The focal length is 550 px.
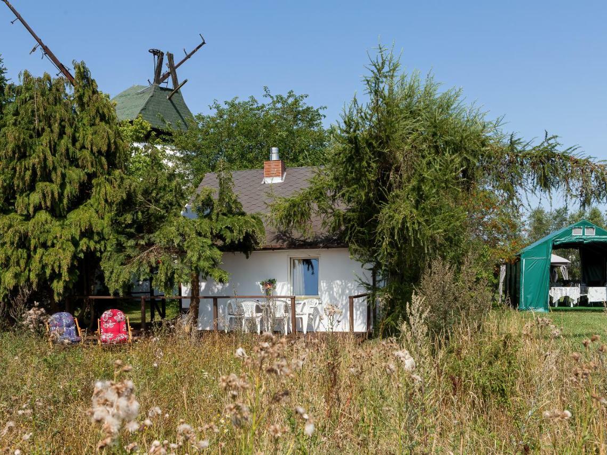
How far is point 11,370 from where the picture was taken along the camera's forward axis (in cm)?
628

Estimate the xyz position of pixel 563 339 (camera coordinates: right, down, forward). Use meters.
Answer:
(3.04, 1.31, 6.52)

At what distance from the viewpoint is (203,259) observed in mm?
11490

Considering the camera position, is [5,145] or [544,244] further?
[544,244]

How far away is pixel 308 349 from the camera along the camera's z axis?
5.18 m

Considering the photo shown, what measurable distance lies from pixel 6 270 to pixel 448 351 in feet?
31.2

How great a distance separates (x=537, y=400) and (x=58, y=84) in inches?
488

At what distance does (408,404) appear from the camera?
278 cm

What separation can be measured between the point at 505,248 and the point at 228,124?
17.3 meters

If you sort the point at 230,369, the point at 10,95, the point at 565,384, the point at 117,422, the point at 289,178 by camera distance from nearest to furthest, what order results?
the point at 117,422 → the point at 565,384 → the point at 230,369 → the point at 10,95 → the point at 289,178

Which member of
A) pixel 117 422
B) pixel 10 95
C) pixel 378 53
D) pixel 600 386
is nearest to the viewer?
pixel 117 422

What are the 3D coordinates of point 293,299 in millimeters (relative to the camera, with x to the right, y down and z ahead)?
(-222, 1571, 12068)

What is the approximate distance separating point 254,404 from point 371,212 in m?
9.89

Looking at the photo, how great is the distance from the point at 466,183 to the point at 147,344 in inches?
366

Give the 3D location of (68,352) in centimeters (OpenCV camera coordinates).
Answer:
(-342, 181, 797)

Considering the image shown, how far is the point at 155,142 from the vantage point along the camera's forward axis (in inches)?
1118

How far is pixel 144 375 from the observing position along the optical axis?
612cm

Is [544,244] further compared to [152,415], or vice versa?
[544,244]

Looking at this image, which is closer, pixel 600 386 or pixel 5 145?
pixel 600 386

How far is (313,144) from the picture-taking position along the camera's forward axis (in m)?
32.2

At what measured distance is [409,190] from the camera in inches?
430

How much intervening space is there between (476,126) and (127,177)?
8403 mm

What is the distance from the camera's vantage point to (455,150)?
42.7ft
